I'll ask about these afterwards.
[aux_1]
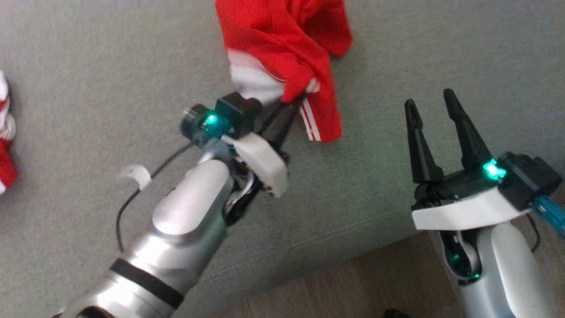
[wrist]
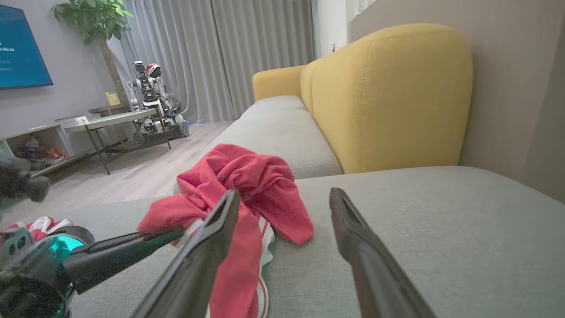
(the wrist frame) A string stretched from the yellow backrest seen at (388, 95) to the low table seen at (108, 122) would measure 2.2 metres.
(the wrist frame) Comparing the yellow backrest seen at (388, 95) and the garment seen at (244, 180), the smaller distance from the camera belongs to the garment.
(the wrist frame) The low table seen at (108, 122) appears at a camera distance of 1.9 metres.
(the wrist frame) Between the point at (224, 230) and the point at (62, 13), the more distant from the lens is the point at (62, 13).
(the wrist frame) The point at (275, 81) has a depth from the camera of 2.7 metres.
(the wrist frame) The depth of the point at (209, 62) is 3.5 metres.
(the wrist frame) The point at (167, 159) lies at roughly 2.1 metres from the camera.
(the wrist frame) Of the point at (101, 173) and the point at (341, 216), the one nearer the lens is the point at (341, 216).
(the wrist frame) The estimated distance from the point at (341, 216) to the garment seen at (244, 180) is 0.2 metres.
